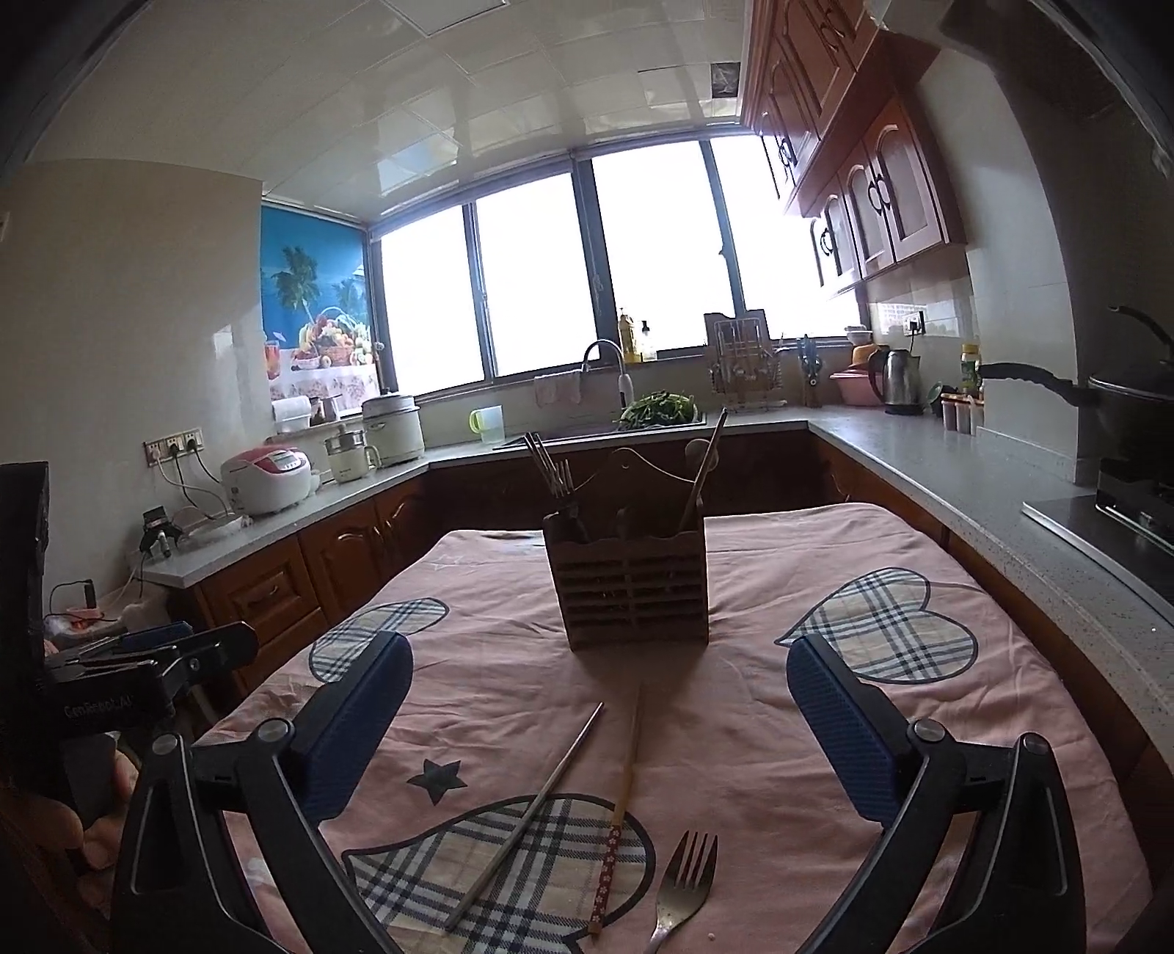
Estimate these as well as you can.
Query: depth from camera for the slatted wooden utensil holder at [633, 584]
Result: 0.415 meters
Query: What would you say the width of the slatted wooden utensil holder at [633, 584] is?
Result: 0.145 meters
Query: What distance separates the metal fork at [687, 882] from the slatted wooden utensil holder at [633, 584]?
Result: 0.271 meters
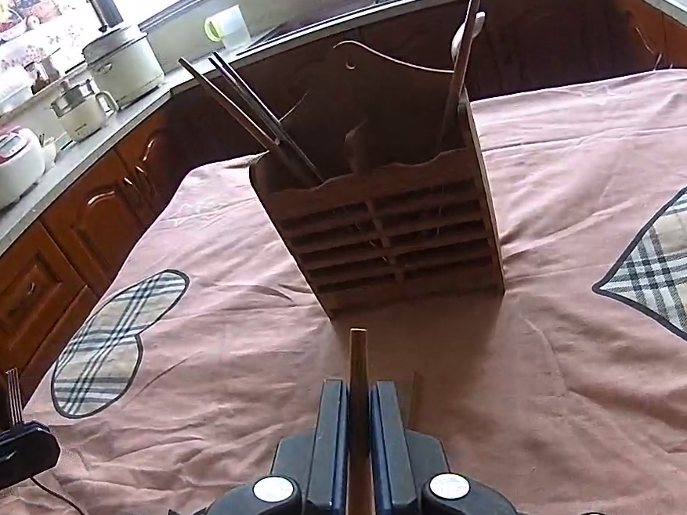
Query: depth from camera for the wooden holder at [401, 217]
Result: 0.313 meters
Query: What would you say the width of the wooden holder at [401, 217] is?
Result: 0.147 meters
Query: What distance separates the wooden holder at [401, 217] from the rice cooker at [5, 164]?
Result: 1.281 meters
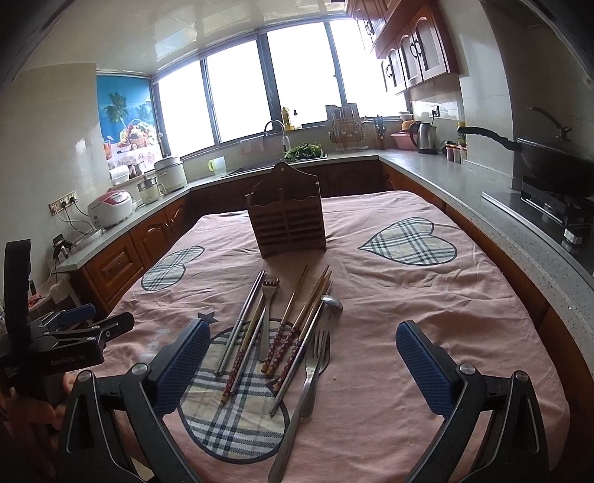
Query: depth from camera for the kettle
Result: 1.257 meters
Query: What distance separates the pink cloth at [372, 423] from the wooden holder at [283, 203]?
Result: 0.384 meters
